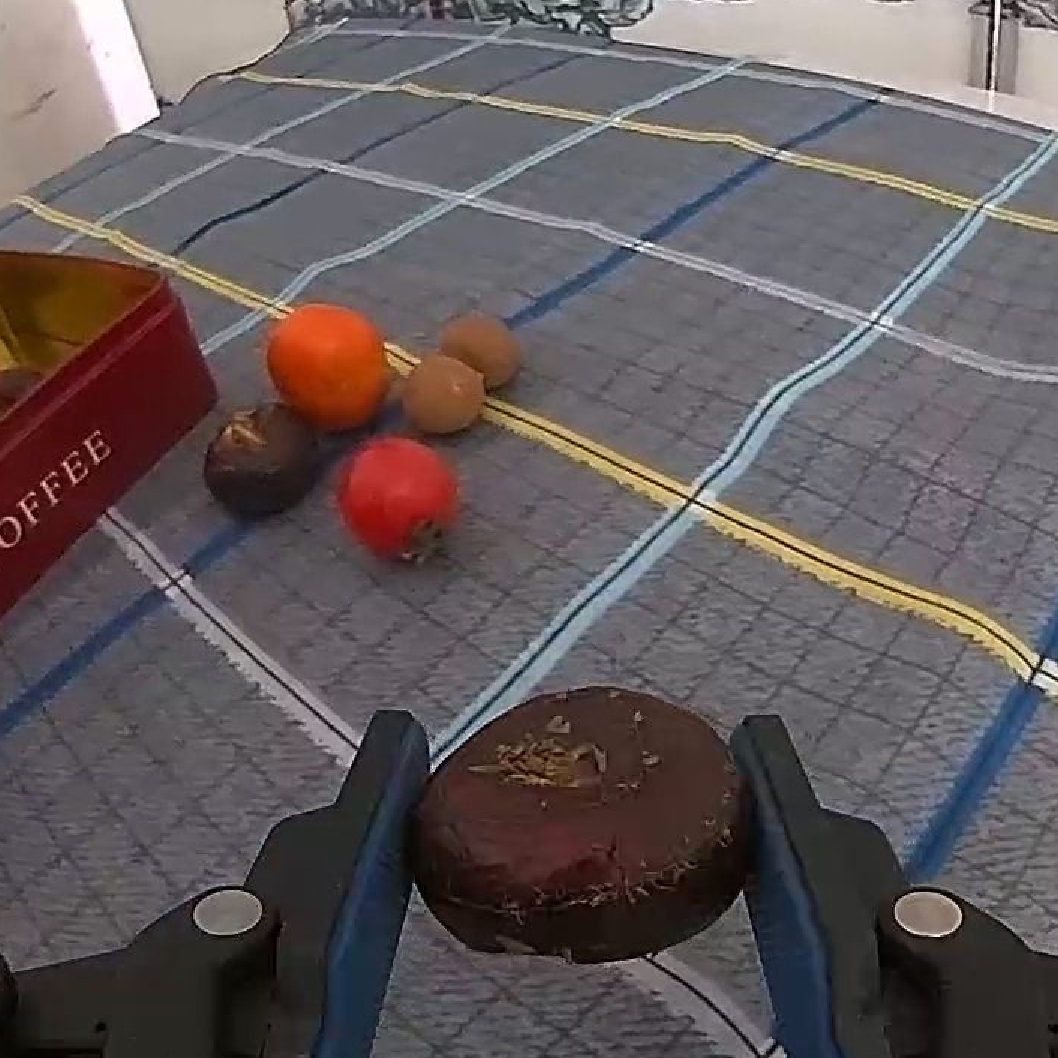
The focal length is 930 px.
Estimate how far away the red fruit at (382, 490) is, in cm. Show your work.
Real size ≈ 3.2 cm
Edge pixels: (343, 470), (448, 525)
Size in the image = √((448 − 343)² + (525 − 470)²) = 119 px
Distance = focal length × real size ÷ size in the image = 930 × 3.2 ÷ 119 = 25.0 cm
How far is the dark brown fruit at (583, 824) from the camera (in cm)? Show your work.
Real size ≈ 3.8 cm
Edge pixels: (414, 824), (750, 824)
Size in the image = 750 − 414 = 336 px
Distance = focal length × real size ÷ size in the image = 930 × 3.8 ÷ 336 = 10.5 cm
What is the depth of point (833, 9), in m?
0.608
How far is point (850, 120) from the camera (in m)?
0.443
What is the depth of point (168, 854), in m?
0.187
